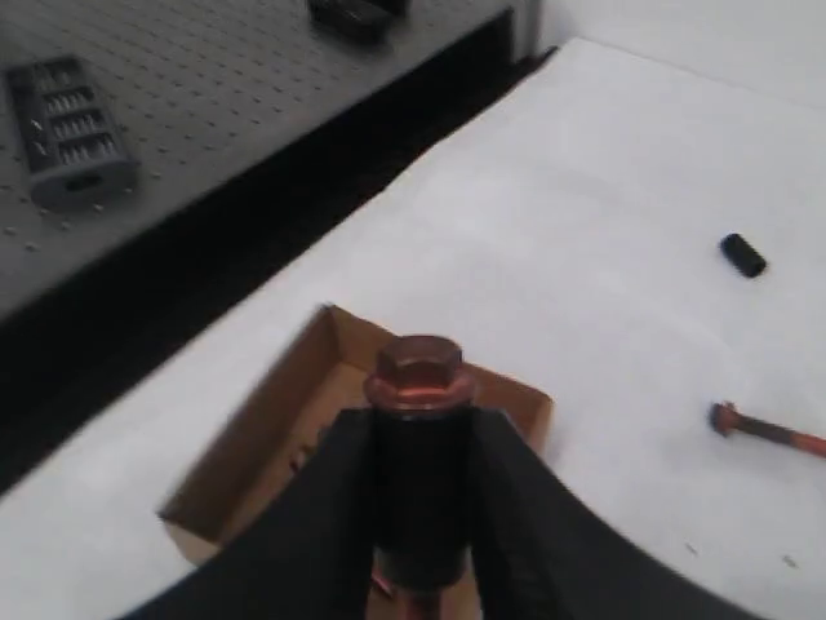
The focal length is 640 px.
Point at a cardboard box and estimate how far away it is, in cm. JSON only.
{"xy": [265, 446], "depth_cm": 36.9}
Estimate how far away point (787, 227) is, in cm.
53.3
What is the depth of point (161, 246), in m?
0.448
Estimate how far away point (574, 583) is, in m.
0.065
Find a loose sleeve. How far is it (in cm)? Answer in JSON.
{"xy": [742, 253], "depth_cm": 49.0}
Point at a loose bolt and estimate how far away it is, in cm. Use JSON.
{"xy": [764, 430], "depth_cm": 38.8}
